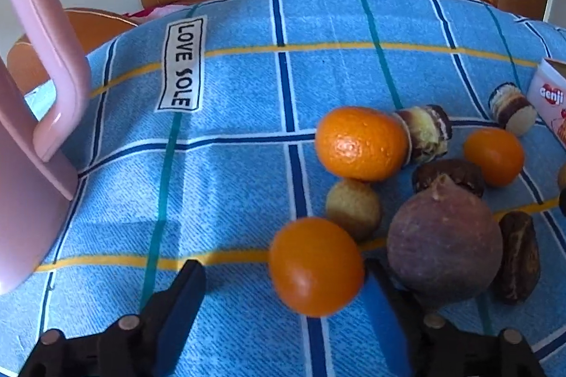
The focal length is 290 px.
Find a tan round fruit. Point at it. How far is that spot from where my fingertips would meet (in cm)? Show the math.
Where the fingertips would meet: pixel (279, 266), depth ≈ 13.1 cm
Tan round fruit: pixel (352, 208), depth ≈ 12.3 cm
Forward = object depth - fingertip depth = 12.3 - 13.1 = -0.8 cm
Right of the fingertips ≈ 3.2 cm
Down from the fingertips ≈ -2.7 cm
Distance = sqrt(forward^2 + right^2 + down^2) = sqrt((-0.8)^2 + 3.2^2 + (-2.7)^2) = 4.3 cm
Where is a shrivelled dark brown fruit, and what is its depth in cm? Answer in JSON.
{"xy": [517, 254], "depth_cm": 8.8}
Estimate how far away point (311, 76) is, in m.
0.199
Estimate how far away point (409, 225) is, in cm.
9.0
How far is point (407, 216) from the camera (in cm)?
9.2
